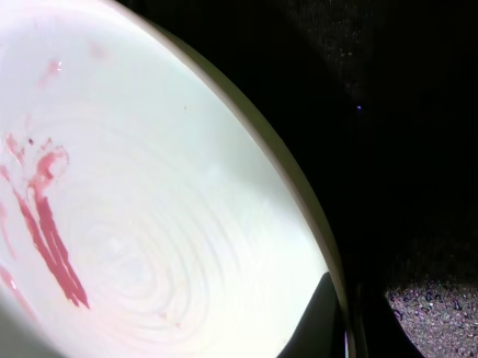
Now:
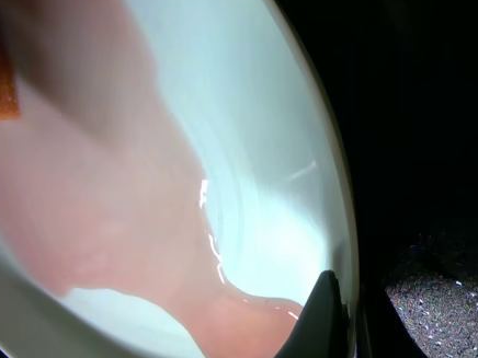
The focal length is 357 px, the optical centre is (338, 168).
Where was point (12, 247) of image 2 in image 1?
out of view
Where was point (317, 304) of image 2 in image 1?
on the gripper
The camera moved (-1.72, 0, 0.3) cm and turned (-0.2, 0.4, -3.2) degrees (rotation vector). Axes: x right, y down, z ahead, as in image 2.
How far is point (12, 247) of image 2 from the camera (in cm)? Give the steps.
Match in image 1: out of view, so can't triangulate
Depth by eye ≈ 14.3 cm
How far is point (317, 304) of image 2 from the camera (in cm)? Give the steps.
Match in image 1: it moves with the camera, so can't triangulate
Depth by eye ≈ 7.3 cm
